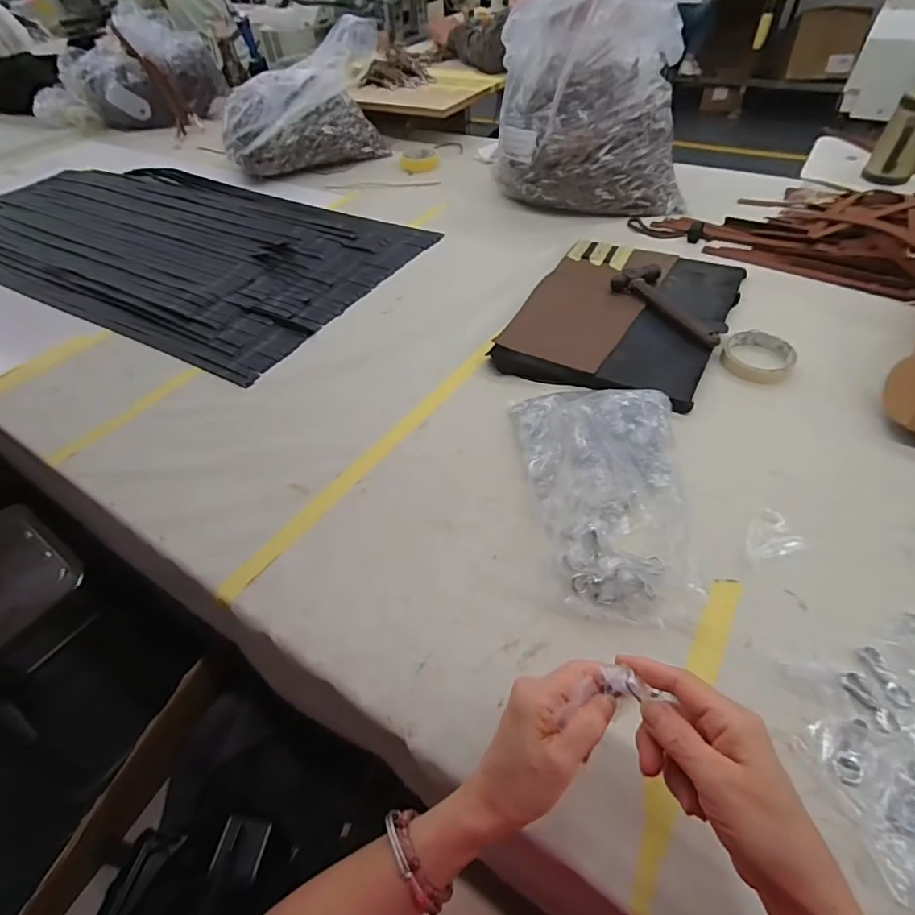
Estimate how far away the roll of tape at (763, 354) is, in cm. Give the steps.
Edges: (719, 357), (797, 357)
True span ≈ 10.3 cm
Span in the image = 797 − 719 = 78 px
Focal length ≈ 490 px
Depth = focal length × true span / span in the image = 490 × 10.3 / 78 = 64.7 cm
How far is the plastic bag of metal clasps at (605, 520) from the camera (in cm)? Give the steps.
Edges: (586, 389), (623, 618)
True span ≈ 23.7 cm
Span in the image = √((623 − 586)² + (618 − 389)²) = 232 px
Depth = focal length × true span / span in the image = 490 × 23.7 / 232 = 50.1 cm
